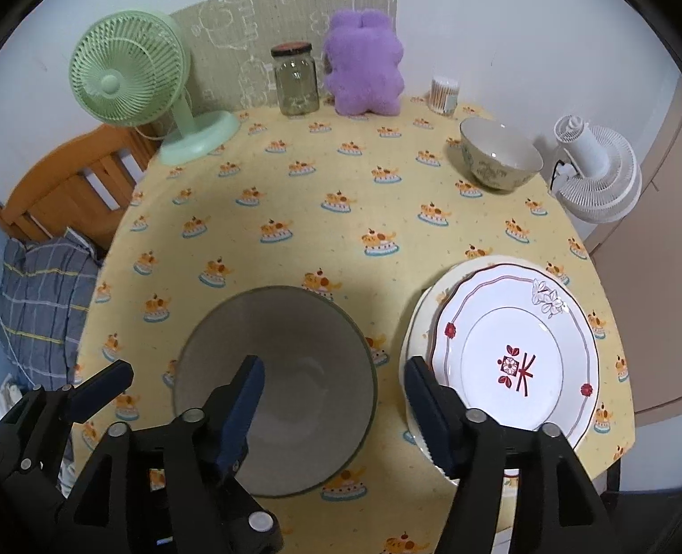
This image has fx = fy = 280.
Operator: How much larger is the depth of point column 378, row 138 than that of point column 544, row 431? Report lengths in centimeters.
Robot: Approximately 33.2 cm.
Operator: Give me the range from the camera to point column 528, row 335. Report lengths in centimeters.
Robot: About 20.3 cm.
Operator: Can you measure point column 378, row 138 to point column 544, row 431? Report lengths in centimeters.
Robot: It's about 42.6 cm.
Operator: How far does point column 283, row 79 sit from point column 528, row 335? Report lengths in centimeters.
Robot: The distance is about 50.2 cm.
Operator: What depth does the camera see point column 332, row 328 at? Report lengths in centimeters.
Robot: Roughly 15.3 cm from the viewpoint.
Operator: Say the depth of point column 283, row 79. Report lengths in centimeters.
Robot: It's 37.5 cm away.
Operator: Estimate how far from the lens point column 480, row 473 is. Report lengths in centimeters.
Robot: Approximately 4.9 cm.
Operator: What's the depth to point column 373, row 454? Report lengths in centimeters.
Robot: It's 18.4 cm away.
